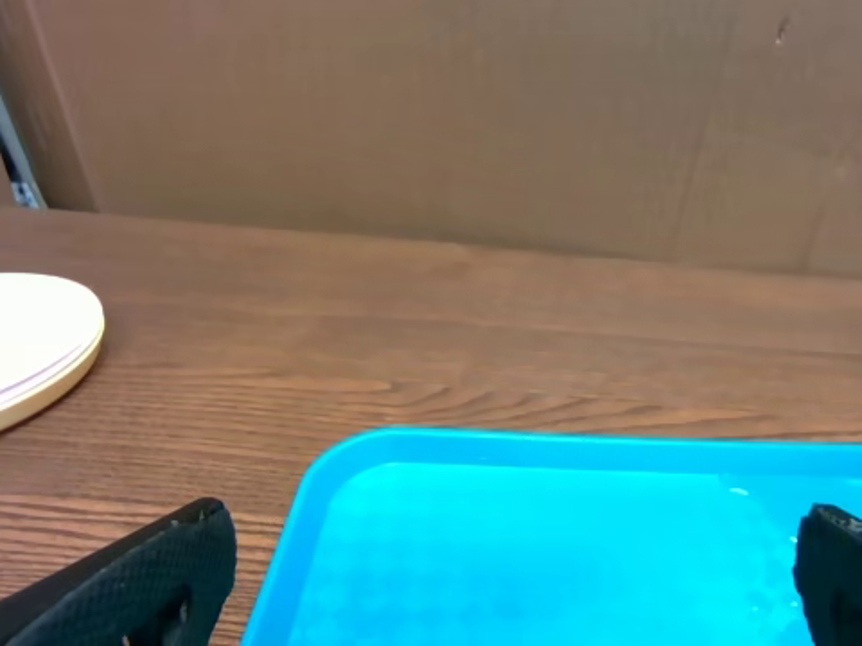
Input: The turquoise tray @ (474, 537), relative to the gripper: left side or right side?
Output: Left.
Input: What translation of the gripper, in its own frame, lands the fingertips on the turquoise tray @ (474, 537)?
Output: Left: 2.0 cm, down: 15.1 cm and forward: 14.4 cm.
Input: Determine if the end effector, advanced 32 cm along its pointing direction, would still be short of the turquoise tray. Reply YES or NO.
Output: NO.
